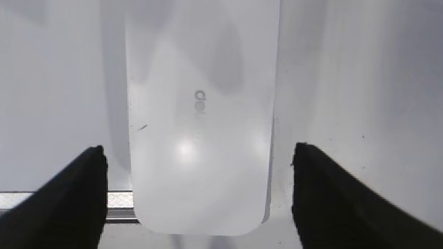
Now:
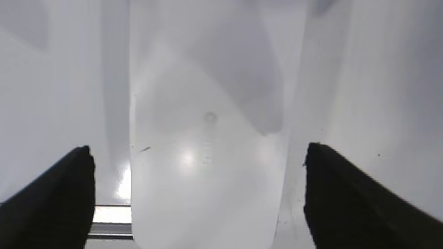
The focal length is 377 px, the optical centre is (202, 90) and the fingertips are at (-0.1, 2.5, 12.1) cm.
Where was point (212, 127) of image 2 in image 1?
[201, 109]
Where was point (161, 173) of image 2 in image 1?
[158, 151]
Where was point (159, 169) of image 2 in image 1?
[156, 148]
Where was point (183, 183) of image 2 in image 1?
[179, 164]
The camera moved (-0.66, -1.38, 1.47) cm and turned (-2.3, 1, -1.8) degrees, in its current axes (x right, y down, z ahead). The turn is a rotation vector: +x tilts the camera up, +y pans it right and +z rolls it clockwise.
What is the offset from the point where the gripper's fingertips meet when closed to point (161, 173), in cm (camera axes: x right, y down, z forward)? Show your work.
Same point in image 1: (158, 151)
Lens distortion: small
Corrected for the turn = (158, 151) rotated by (2.3, -1, 1.8) degrees = (150, 134)
Shift in y = 134 - 173 = -39 px
Pixels from centre = 134 - 90 = 44 px
Depth = (focal length * move down - pixels from centre * move ahead) / shift = (377 * (-1.38) - 44 * 1.47) / (-39) = (-520.26 - 64.68) / (-39) = -584.94 / (-39) = 15.0 cm
Right of the camera = (x - centre x) * depth / focal length = (161 - 202) * 15.0 / 377 = -1.6 cm
Down from the camera = (y - centre y) * depth / focal length = (173 - 90) * 15.0 / 377 = 3.3 cm
Offset = (right, down, depth) - fingertips = (-1.6, 3.3, 15.0) - (-0.1, 2.5, 12.1) = (-1.5, 0.8, 2.9) cm
Between the fingers? no
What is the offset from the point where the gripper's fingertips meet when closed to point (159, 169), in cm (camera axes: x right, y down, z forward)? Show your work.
Same point in image 1: (156, 148)
Lens distortion: small
Corrected for the turn = (156, 148) rotated by (2.3, -1, 1.8) degrees = (148, 131)
Shift in y = 131 - 169 = -38 px
Pixels from centre = 131 - 90 = 41 px
Depth = (focal length * move down - pixels from centre * move ahead) / shift = (377 * (-1.38) - 41 * 1.47) / (-38) = (-520.26 - 60.27) / (-38) = -580.53 / (-38) = 15.3 cm
Right of the camera = (x - centre x) * depth / focal length = (159 - 202) * 15.3 / 377 = -1.7 cm
Down from the camera = (y - centre y) * depth / focal length = (169 - 90) * 15.3 / 377 = 3.2 cm
Offset = (right, down, depth) - fingertips = (-1.7, 3.2, 15.3) - (-0.1, 2.5, 12.1) = (-1.6, 0.7, 3.2) cm
Between the fingers? no
